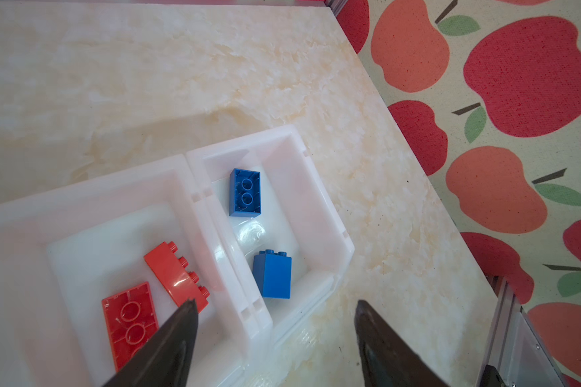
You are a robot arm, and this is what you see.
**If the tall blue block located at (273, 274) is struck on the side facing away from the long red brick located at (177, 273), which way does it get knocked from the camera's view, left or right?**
left

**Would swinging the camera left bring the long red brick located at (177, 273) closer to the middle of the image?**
yes

